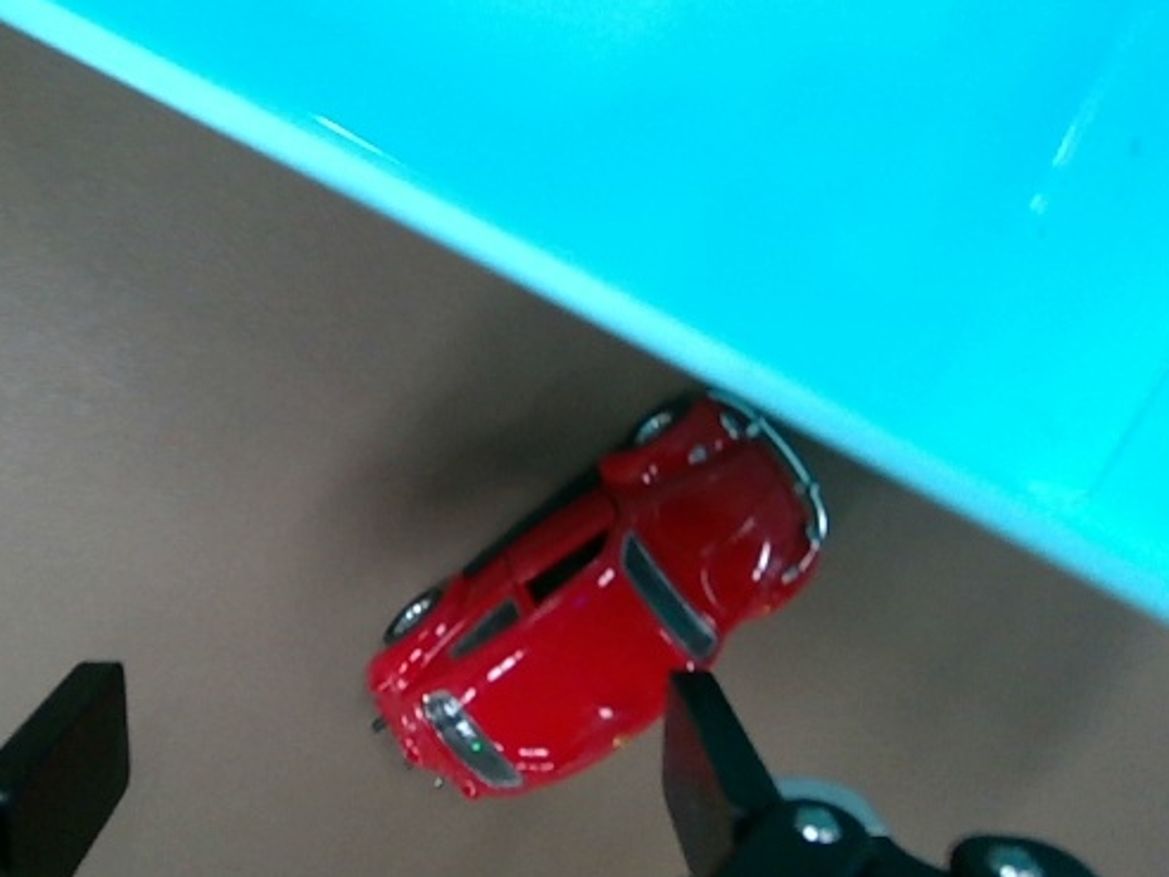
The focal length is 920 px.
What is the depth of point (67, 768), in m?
0.129
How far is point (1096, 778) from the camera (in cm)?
23.4
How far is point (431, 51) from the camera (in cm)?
20.5
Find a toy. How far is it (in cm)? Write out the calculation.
Position in the image: (519, 671)
Edges: (407, 760), (794, 457)
Apparent size = √((794 − 407)² + (760 − 457)²) = 492 px
True size ≈ 11.2 cm
Distance from the camera = focal length × true size / apparent size = 920 × 11.2 / 492 = 20.9 cm
